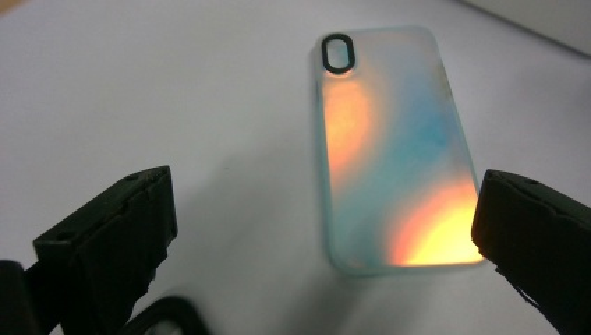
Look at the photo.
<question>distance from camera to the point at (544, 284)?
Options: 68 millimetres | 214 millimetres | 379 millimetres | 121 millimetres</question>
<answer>68 millimetres</answer>
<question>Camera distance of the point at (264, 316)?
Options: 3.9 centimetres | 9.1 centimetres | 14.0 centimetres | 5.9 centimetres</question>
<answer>14.0 centimetres</answer>
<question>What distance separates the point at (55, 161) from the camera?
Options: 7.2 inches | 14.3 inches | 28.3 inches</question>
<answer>7.2 inches</answer>
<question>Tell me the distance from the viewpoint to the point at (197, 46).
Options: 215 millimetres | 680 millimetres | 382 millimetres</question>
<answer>215 millimetres</answer>
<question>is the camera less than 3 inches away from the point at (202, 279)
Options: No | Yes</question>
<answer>No</answer>
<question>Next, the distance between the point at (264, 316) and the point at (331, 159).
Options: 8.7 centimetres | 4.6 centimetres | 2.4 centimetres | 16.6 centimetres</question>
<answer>8.7 centimetres</answer>
